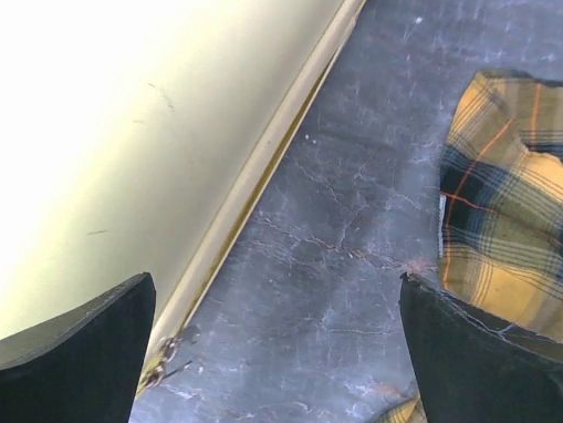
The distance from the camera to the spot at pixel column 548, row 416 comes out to 6.6 cm.
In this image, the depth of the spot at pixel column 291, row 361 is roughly 34.1 cm.
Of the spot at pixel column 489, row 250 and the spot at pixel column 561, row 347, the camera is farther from the spot at pixel column 489, row 250.
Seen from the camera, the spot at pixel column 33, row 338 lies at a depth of 8.8 cm.
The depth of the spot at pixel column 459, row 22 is 35.8 cm.
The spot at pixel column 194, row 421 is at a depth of 34.1 cm.
